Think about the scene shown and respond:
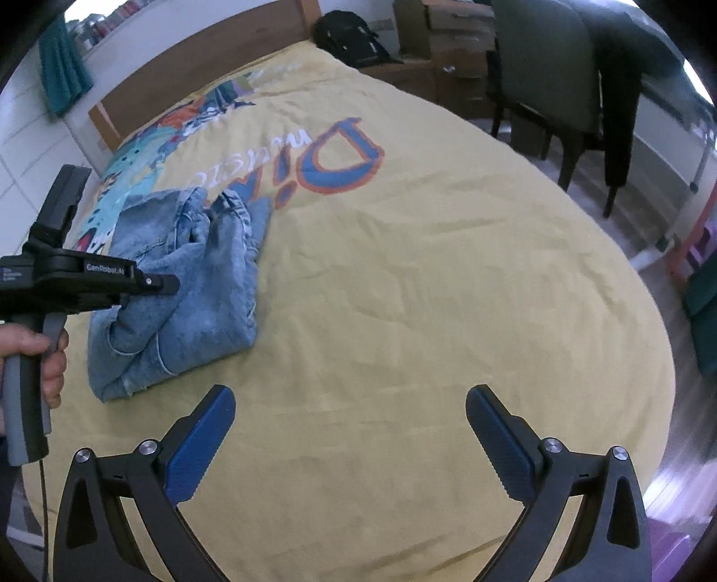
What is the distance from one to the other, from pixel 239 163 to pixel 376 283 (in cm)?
40.6

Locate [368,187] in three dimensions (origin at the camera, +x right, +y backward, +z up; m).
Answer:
(0.017, -0.321, 0.147)

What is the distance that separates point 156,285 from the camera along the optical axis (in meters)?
0.211

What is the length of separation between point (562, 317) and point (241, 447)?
295 millimetres

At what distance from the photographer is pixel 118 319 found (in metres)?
0.210

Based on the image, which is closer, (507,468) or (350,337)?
(507,468)

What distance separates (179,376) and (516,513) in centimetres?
32.4

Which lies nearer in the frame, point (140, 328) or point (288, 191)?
point (140, 328)

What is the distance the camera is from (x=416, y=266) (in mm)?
249

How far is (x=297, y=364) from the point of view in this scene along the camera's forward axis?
0.738 ft

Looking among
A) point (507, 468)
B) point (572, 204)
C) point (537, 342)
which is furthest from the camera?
point (572, 204)

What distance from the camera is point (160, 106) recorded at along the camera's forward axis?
981 millimetres

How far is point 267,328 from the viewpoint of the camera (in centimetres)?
24.8

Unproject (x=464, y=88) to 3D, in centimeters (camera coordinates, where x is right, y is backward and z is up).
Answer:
(66.8, -118.9, 132.0)

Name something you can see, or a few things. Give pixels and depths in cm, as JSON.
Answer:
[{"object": "half-folded denim jacket", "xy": [187, 286], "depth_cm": 25.9}, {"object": "yellow bedspread", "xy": [403, 278], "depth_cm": 24.6}]

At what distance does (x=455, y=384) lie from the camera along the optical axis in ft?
0.625

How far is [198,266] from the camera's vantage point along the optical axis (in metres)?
0.270

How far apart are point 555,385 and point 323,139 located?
0.488 meters
